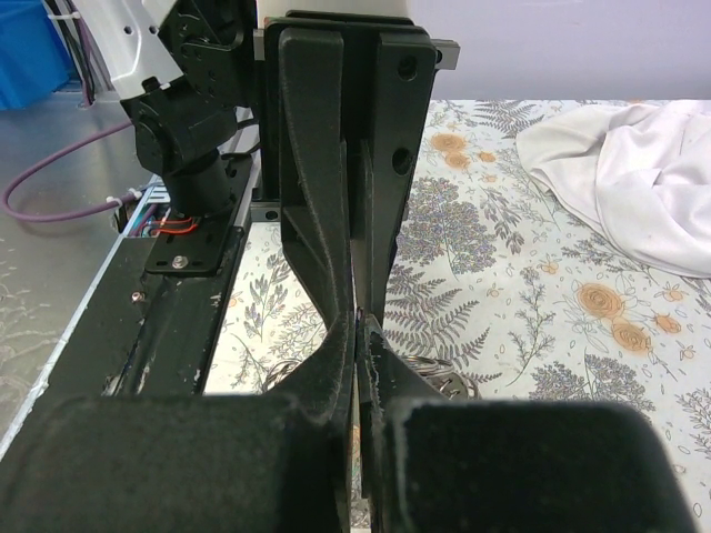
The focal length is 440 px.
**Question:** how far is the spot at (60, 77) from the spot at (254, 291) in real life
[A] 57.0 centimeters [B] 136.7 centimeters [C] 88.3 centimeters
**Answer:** A

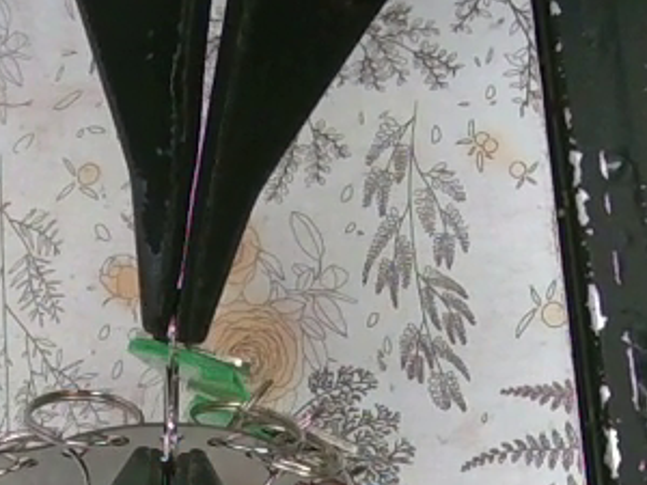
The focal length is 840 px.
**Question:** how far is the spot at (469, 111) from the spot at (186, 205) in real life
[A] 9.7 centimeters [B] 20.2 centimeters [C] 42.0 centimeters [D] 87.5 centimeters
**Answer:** B

